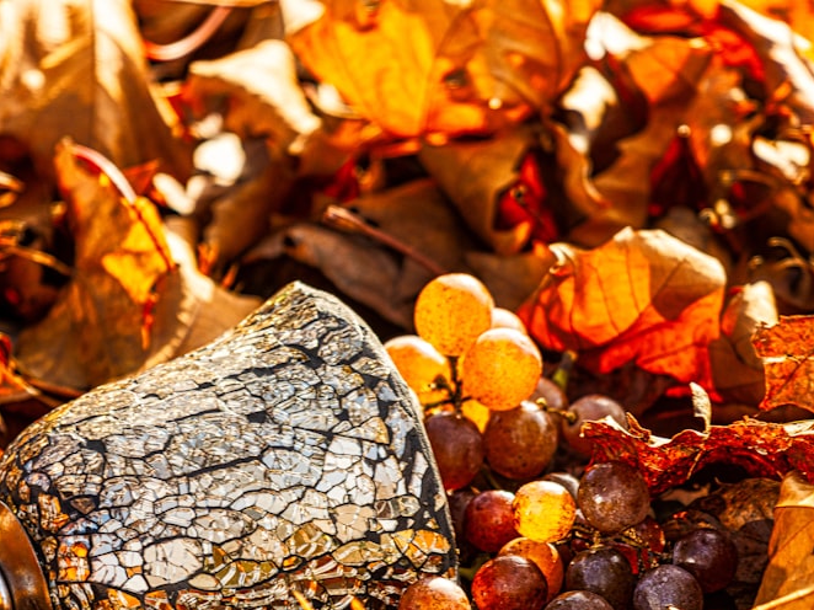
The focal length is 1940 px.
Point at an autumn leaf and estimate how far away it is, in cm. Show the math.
Pixel: (631, 305)
Edge pixels: (528, 300), (719, 310)
Apparent span = sqrt((719 - 528)^2 + (310 - 300)^2) = 191 px
True span: about 5.5 cm
Distance = focal length * true span / apparent span = 1940 * 5.5 / 191 = 55.9 cm
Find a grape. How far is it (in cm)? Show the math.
Pixel: (453, 312)
Edge pixels: (428, 342), (478, 279)
Apparent span = sqrt((478 - 428)^2 + (342 - 279)^2) = 80 px
True span: about 2.2 cm
Distance = focal length * true span / apparent span = 1940 * 2.2 / 80 = 53.4 cm
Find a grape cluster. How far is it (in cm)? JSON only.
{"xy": [537, 513], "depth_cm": 48.7}
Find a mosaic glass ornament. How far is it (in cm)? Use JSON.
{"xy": [210, 506], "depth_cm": 47.0}
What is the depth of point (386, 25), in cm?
62.4
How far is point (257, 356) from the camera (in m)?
0.50
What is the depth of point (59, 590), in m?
0.47
